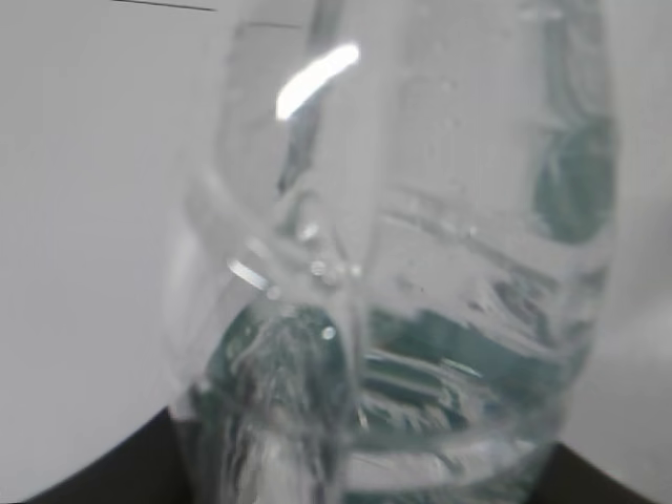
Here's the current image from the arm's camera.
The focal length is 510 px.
Q1. From the camera, how far is the point at (x=108, y=56)? Round it. Use a full sentence.
A1. In this image, the depth of the point at (x=108, y=56) is roughly 29 centimetres.

Q2. Could you tell me how far apart the point at (x=623, y=447) and the point at (x=595, y=393) really are? Round it. Use a full sentence.
A2. distance from the point at (x=623, y=447) to the point at (x=595, y=393) is roughly 2 centimetres

Q3. For the point at (x=478, y=486) and the point at (x=21, y=22), whose distance to the camera is larger? Use a full sentence.
A3. Of the point at (x=478, y=486) and the point at (x=21, y=22), the more remote from the camera is the point at (x=21, y=22).

Q4. What is the distance between the point at (x=21, y=22) and the point at (x=108, y=56), measured point to point? Round it. Use a full sentence.
A4. The point at (x=108, y=56) lies at a distance from the point at (x=21, y=22) of about 6 centimetres.

Q5. I'd like the distance from the camera to the point at (x=636, y=397). Round it. Use a full sentence.
A5. From the viewpoint of this photo, the point at (x=636, y=397) is 18 centimetres away.

Q6. Compare the depth of the point at (x=516, y=420) and the point at (x=623, y=447). Which is farther? Use a full sentence.
A6. Of the point at (x=516, y=420) and the point at (x=623, y=447), the more remote from the camera is the point at (x=623, y=447).

Q7. Length of the straight line joining the point at (x=478, y=486) and the point at (x=636, y=397)? Round it. Use a full sentence.
A7. Between the point at (x=478, y=486) and the point at (x=636, y=397), the distance is 12 centimetres.

Q8. What depth would a depth sensor at the camera report for the point at (x=595, y=393)? Round it. Tell me briefly.
A8. The depth at the point at (x=595, y=393) is 19 centimetres.

